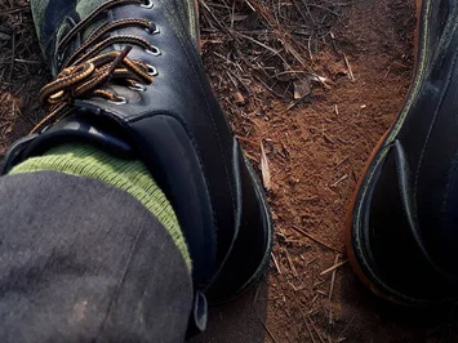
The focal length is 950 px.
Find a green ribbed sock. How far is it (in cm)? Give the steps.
Pixel: (112, 177)
Endpoints: (49, 150), (189, 252)
Size in pixels = sqrt((189 - 49)^2 + (252 - 150)^2) = 173 px
True size: about 8.7 cm
Depth = focal length * true size / size in pixels = 950 * 8.7 / 173 = 47.8 cm
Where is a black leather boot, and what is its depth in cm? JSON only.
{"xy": [138, 70], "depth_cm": 54.6}
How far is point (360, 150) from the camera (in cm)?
65.4
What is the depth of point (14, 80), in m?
0.663
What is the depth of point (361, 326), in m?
0.618
